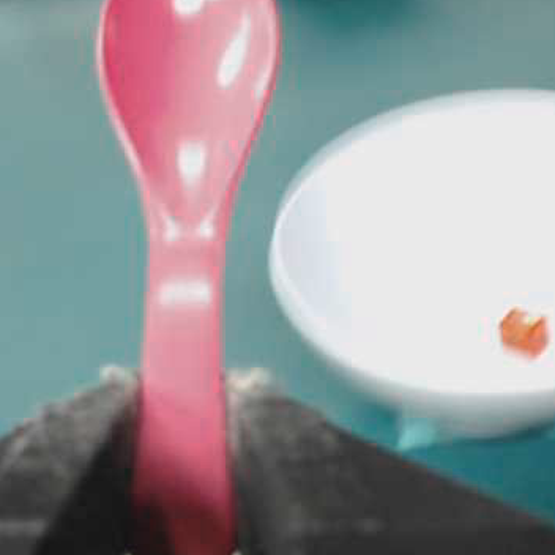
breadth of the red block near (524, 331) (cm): 1.8
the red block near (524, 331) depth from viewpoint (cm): 38.3
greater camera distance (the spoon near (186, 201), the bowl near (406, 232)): bowl
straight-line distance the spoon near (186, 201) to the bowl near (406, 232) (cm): 26.8
